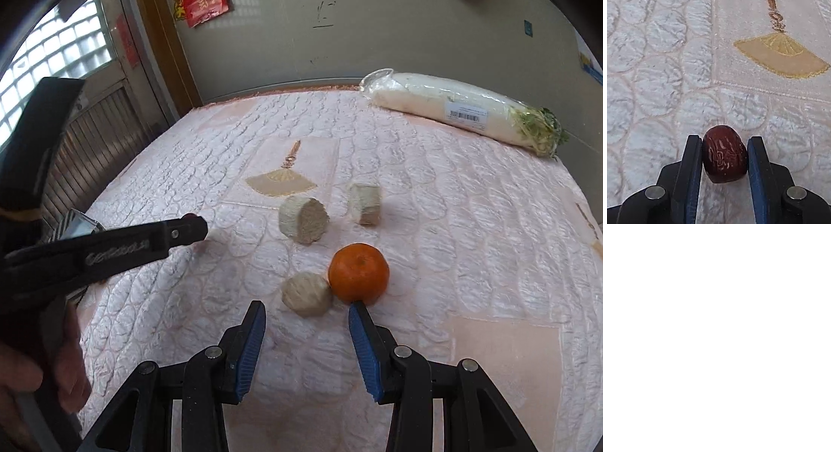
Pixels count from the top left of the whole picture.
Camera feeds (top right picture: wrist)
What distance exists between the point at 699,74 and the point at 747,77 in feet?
0.105

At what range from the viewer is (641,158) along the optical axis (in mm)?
137

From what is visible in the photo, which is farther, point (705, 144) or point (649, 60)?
point (649, 60)

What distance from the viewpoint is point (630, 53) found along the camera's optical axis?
0.164m

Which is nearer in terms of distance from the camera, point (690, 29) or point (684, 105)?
point (684, 105)

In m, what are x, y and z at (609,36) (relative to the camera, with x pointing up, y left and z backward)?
(0.053, 0.080, -0.169)

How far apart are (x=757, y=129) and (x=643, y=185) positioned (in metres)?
0.075

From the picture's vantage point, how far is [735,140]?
0.399ft

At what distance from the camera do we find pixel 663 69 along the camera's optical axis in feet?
0.536

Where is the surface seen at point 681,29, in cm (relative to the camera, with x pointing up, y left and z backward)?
(6.0, 2.8, -18.1)

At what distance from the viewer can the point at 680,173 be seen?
3.73 inches

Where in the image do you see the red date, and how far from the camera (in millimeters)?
(725, 154), 117 millimeters

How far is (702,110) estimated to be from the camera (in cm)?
15.6

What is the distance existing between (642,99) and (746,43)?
0.284ft

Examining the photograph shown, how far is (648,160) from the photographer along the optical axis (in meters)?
0.137

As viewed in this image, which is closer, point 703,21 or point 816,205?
point 816,205

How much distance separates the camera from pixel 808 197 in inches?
3.13
